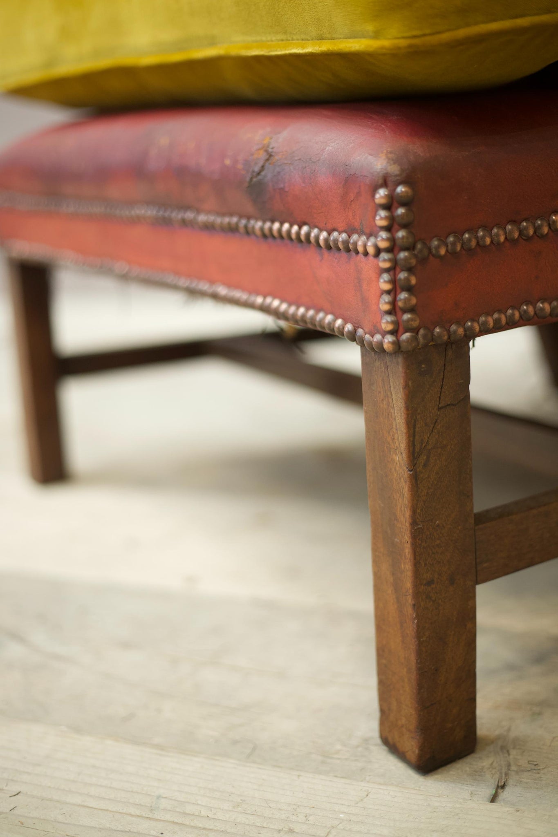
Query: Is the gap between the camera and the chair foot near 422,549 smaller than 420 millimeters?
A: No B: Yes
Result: A
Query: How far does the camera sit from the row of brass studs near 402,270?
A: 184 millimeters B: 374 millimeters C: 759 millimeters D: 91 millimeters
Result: C
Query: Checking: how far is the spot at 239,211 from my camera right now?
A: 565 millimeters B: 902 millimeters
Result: B
